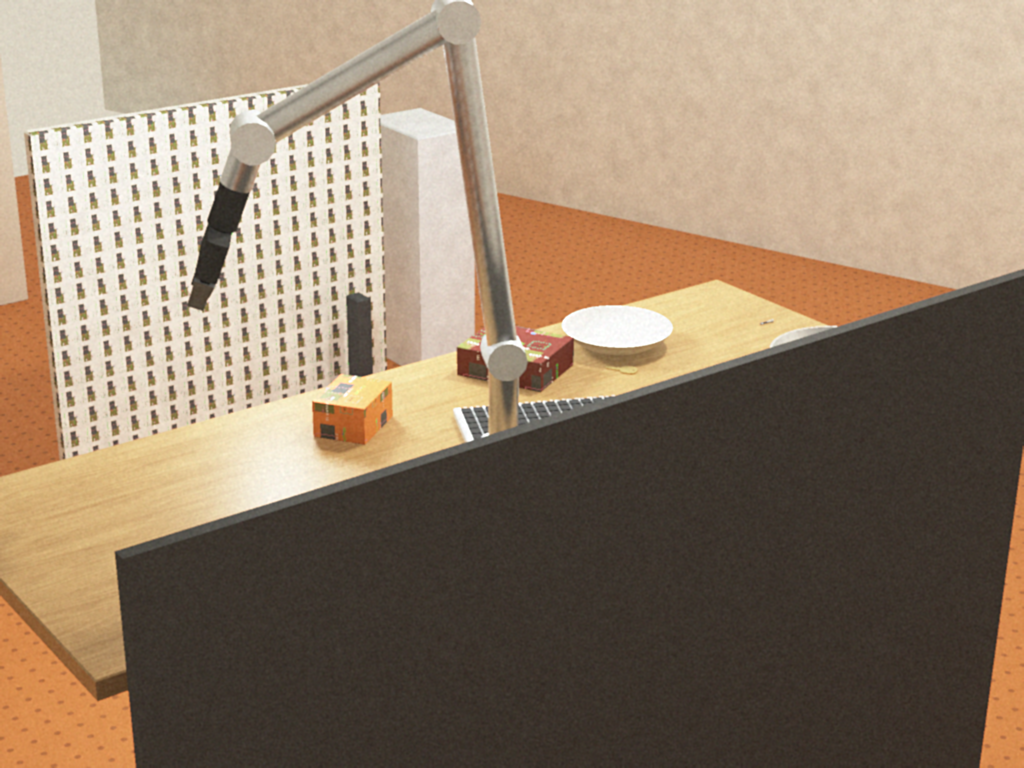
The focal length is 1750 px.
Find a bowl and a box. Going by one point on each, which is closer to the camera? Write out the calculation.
Bowl: pixel (617, 329), depth: about 302.9 cm
Box: pixel (352, 409), depth: about 260.0 cm
Compare the depths: 260.0 < 302.9
Closer: box
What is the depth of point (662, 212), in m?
6.41
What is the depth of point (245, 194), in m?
2.30
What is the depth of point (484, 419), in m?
2.66
